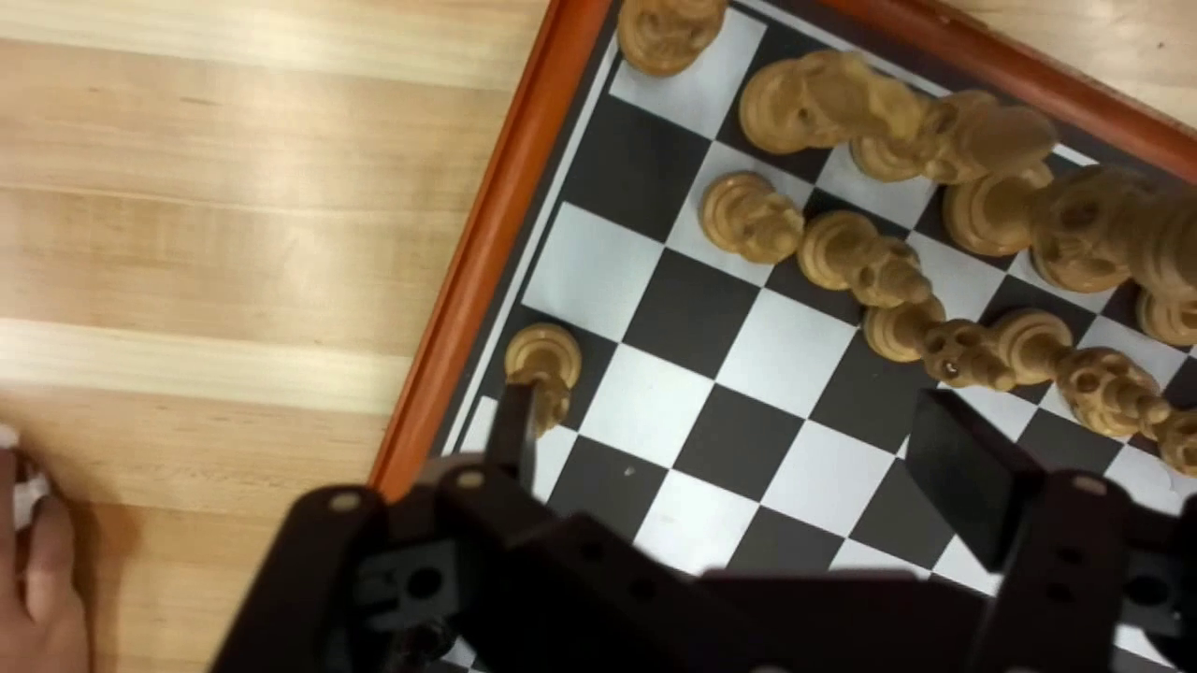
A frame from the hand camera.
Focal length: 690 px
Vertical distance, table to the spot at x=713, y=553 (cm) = 2.0
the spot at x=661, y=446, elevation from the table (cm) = 1.9
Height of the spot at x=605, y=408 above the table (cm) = 1.9
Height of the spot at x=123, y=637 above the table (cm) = 0.0
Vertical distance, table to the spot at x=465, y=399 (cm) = 1.6
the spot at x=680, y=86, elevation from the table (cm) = 2.0
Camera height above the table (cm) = 26.8
